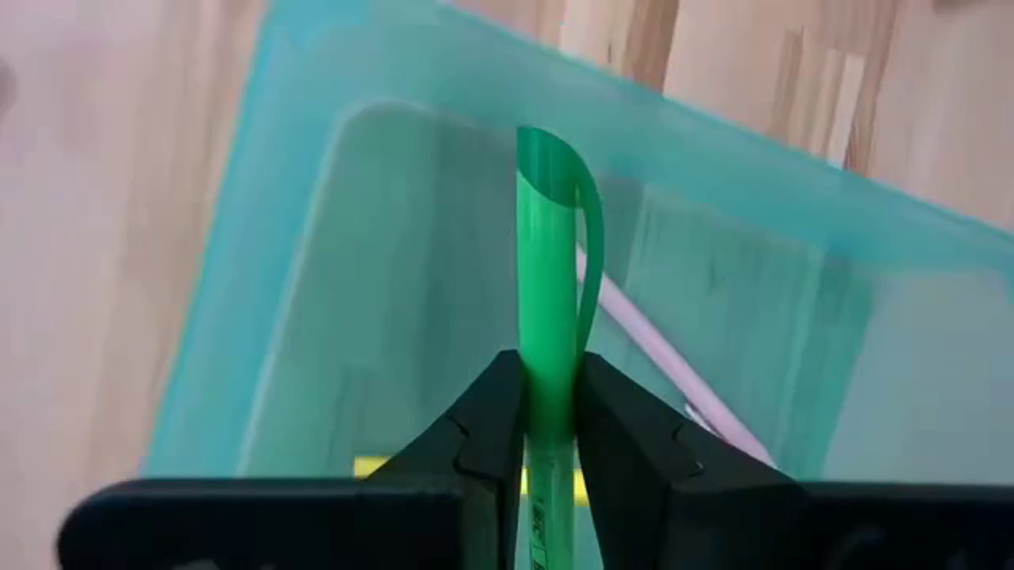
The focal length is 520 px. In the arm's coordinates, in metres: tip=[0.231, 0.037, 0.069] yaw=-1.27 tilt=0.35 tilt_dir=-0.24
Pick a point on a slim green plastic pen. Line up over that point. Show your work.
Slim green plastic pen: pixel (545, 287)
Where the gripper would land: (497, 328)
Gap right in the picture: about -0.006 m, ignoring height (the point only appears right of the landing spot because of the viewpoint)
Gap up in the picture: about 0.020 m
Picture right, in the arm's axes = (cos(yaw), sin(yaw)) = (cos(-1.27), sin(-1.27)) = (0.296, -0.955)
Picture up, in the arm's axes = (-sin(yaw), cos(yaw)) = (0.955, 0.296)
Move = gap right * picture right + gap up * picture up = -0.006 * (0.296, -0.955) + 0.020 * (0.955, 0.296) = (0.017, 0.012) m
New position = tip + move = (0.231, 0.037) + (0.017, 0.012) = (0.248, 0.049) m
Distance to move = sqrt(0.017^2 + 0.012^2) = 0.021 m
Lined up already (within 0.02 m)? 0.021 >= 0.02, so no
